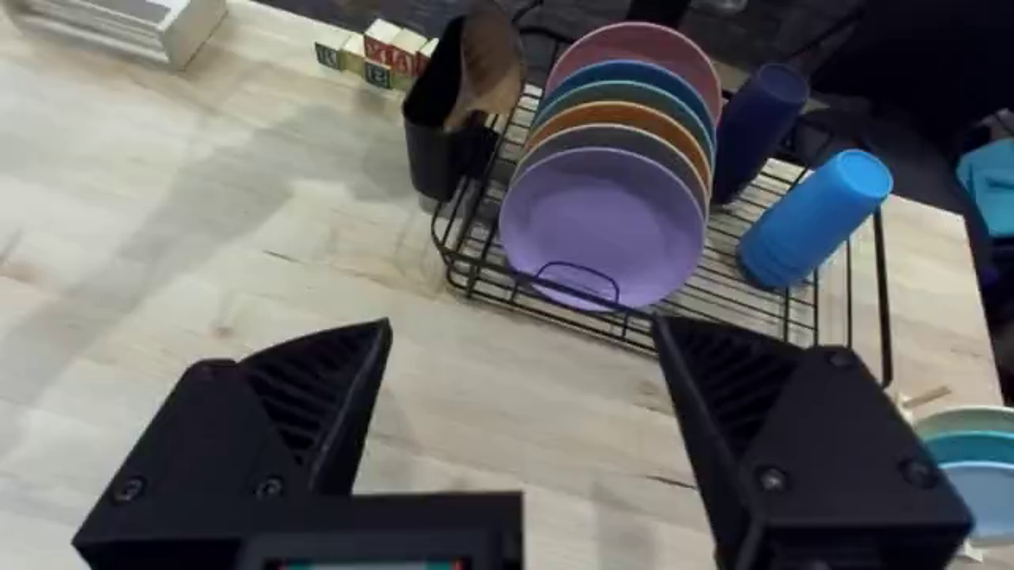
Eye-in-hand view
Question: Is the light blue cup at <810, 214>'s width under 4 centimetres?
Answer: nope

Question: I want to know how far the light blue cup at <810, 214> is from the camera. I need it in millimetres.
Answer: It's 515 millimetres away.

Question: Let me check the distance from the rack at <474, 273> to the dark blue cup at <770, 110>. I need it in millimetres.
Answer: approx 308 millimetres

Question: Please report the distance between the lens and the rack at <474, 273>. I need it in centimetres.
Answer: The rack at <474, 273> sits about 54.2 centimetres away.

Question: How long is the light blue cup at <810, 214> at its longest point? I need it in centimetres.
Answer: Approximately 16.0 centimetres.

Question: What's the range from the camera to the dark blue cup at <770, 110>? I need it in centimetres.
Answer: It's 52.5 centimetres away.

